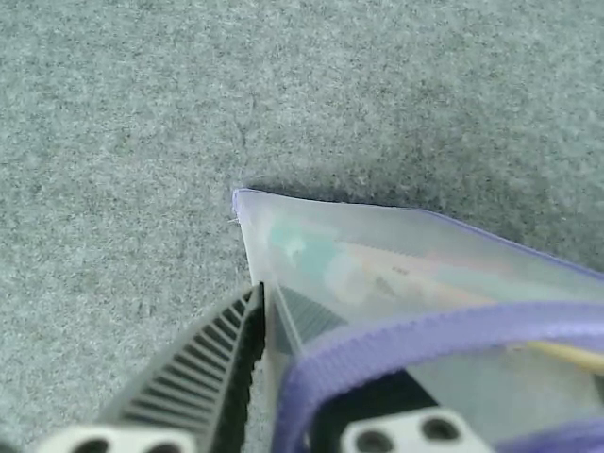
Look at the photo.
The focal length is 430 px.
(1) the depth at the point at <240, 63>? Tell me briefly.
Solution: In this image, the depth of the point at <240, 63> is roughly 30.0 cm.
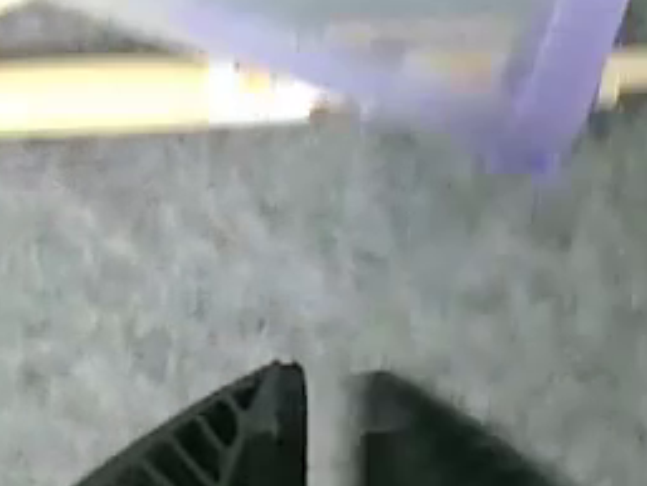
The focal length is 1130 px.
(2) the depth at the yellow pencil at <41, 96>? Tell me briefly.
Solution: In this image, the depth of the yellow pencil at <41, 96> is roughly 19.9 cm.
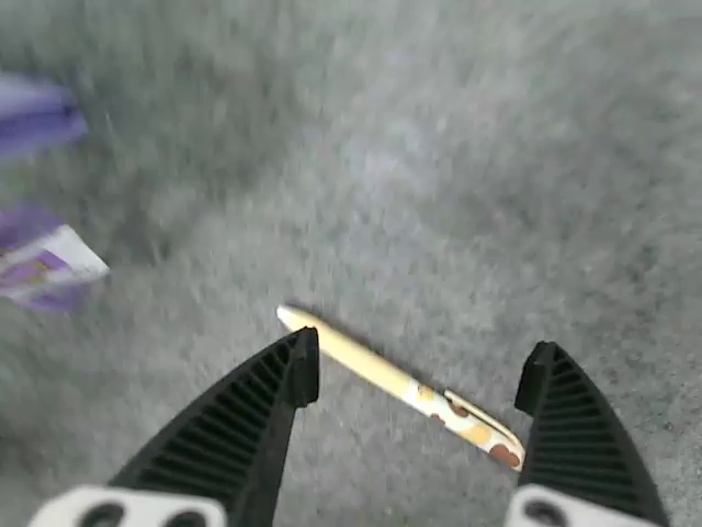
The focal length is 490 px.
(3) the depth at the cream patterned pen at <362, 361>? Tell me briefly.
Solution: In this image, the depth of the cream patterned pen at <362, 361> is roughly 23.0 cm.
